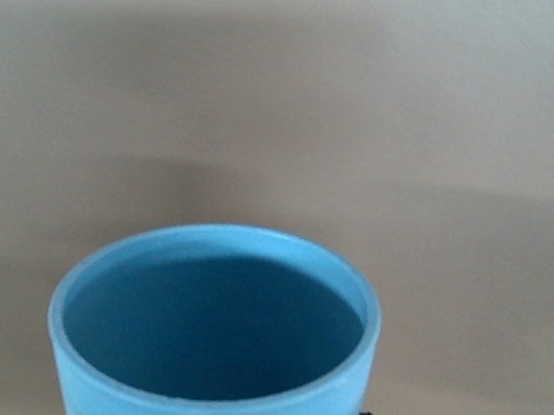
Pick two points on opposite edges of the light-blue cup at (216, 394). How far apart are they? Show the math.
Physical size ≈ 6.8 cm
Edge pixels: (63, 394), (363, 394)
Apparent size = 363 - 63 = 300 px
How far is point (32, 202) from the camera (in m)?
0.28
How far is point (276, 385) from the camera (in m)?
0.18
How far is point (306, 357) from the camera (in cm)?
16.5
